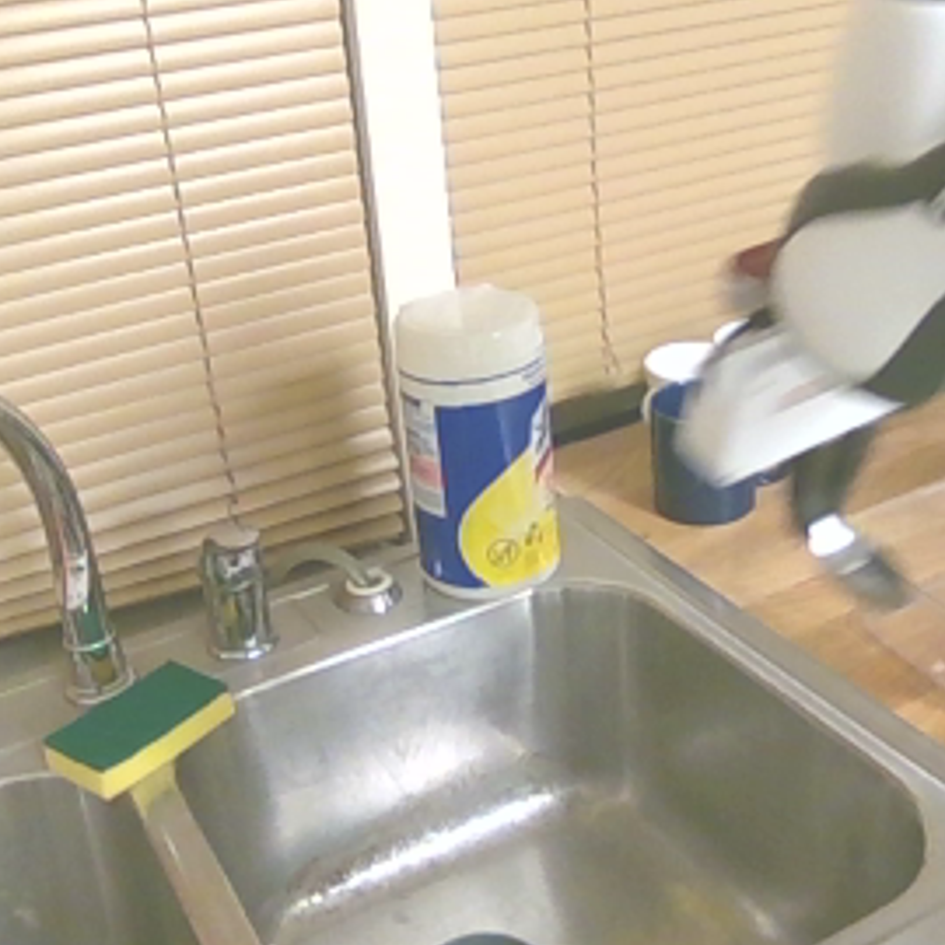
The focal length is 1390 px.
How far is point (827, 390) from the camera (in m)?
0.73
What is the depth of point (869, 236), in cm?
53.7
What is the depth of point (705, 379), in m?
0.71
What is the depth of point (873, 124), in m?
0.63
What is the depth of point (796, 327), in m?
0.70
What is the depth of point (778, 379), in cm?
69.6
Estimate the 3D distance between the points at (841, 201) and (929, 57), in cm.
9.6
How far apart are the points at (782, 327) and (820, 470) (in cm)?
12.2
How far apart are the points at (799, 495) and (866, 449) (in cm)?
5.1
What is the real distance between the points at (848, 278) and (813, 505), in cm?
29.3
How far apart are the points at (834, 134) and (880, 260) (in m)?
0.14
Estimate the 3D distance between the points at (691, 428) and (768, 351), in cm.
6.6
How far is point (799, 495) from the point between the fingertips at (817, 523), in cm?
2.8
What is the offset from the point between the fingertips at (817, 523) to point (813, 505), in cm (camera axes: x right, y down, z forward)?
-0.8, -1.3, -2.6
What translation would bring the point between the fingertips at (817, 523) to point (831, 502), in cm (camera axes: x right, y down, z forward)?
0.2, -1.5, -2.9
